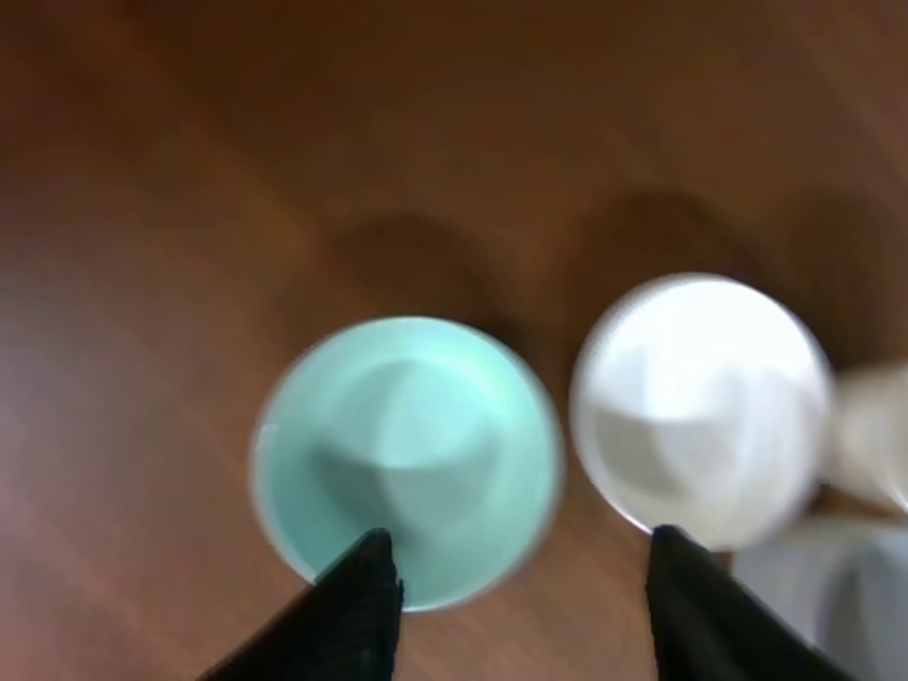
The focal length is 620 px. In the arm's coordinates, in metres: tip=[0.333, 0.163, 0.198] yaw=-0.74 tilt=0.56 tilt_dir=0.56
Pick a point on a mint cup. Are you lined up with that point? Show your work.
Mint cup: pixel (407, 443)
Spot straight below the gripper: (457, 442)
Error right in the image: about -0.023 m
Error up in the image: about -0.001 m
Image right, in the arm's axes = (cos(yaw), sin(yaw)) = (cos(-0.74), sin(-0.74)) = (0.738, -0.674)
Image up, in the arm's axes = (-sin(yaw), cos(yaw)) = (0.674, 0.738)
Move = error right * image right + error up * image up = -0.023 * (0.738, -0.674) + (-0.001) * (0.674, 0.738) = (-0.018, 0.015) m
Target = tip + move = (0.333, 0.163) + (-0.018, 0.015) = (0.315, 0.178) m
Distance to move = sqrt((-0.018)^2 + 0.015^2) = 0.023 m
Lined up (within 0.02 m)? 0.023 >= 0.02, so no
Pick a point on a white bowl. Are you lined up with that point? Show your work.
White bowl: pixel (702, 375)
Spot straight below the gripper: (457, 442)
Error right in the image: about 0.128 m
Error up in the image: about 0.035 m
Image right, in the arm's axes = (cos(yaw), sin(yaw)) = (cos(-0.74), sin(-0.74)) = (0.738, -0.674)
Image up, in the arm's axes = (-sin(yaw), cos(yaw)) = (0.674, 0.738)
Move = error right * image right + error up * image up = 0.128 * (0.738, -0.674) + 0.035 * (0.674, 0.738) = (0.118, -0.060) m
Target = tip + move = (0.333, 0.163) + (0.118, -0.060) = (0.451, 0.103) m
Distance to move = sqrt(0.118^2 + (-0.060)^2) = 0.132 m
Lined up (within 0.02 m)? 0.132 >= 0.02, so no
